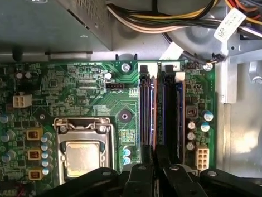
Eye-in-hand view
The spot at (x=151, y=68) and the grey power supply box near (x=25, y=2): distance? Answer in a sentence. As the crow flies, the spot at (x=151, y=68) to the grey power supply box near (x=25, y=2) is 12.9 centimeters.
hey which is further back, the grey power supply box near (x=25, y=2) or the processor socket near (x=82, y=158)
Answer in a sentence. Between the processor socket near (x=82, y=158) and the grey power supply box near (x=25, y=2), the one that lies farther from the camera is the processor socket.
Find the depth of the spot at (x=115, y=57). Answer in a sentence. Seen from the camera, the spot at (x=115, y=57) lies at a depth of 20.2 centimeters.
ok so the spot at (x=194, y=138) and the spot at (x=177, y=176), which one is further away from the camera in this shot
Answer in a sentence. Between the spot at (x=177, y=176) and the spot at (x=194, y=138), the one that lies farther from the camera is the spot at (x=194, y=138).
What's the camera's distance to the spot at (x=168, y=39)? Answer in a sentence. The camera depth at the spot at (x=168, y=39) is 19.3 centimeters.
